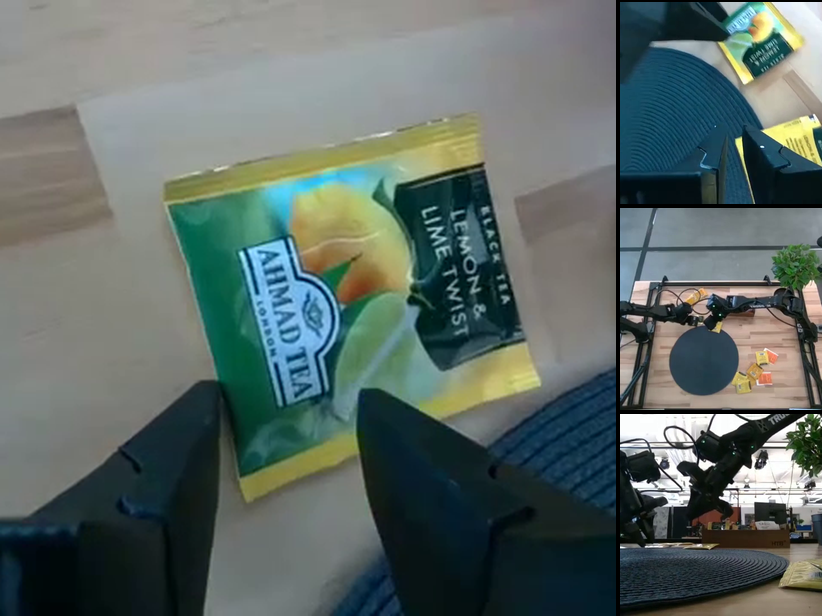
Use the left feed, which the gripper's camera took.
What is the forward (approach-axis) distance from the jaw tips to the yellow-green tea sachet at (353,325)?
approximately 0.5 inches

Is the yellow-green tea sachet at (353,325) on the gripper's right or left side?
right

